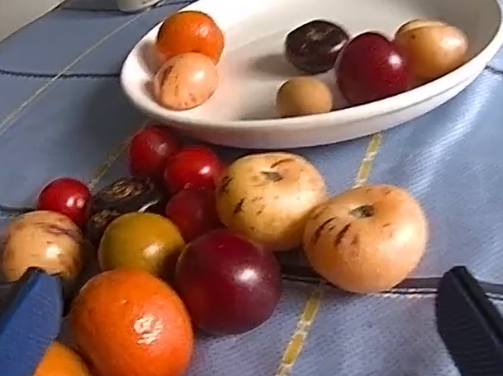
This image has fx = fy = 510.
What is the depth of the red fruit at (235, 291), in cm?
18.9
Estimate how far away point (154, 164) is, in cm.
26.1
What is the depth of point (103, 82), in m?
0.42
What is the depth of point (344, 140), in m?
0.25
